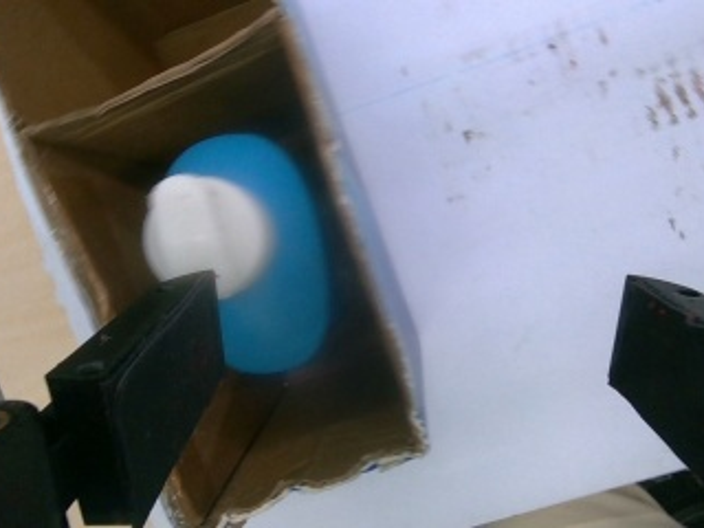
In the comparison between point (40, 97) and point (608, 460), the closer to the camera is point (40, 97).
Point (368, 71) is at a depth of 30 centimetres.
From where the picture was taken, point (603, 443) is about 30 centimetres away.
From the viewpoint of this photo, point (139, 168) is 22 centimetres away.
Straight-line distance, point (603, 443) to point (139, 168): 32 centimetres.
Going straight from point (608, 460) to point (40, 97) covers 36 centimetres.
The z-distance from the camera to point (535, 108) is 29 centimetres.
As far as I can tell, point (645, 42) is 28 centimetres from the camera.
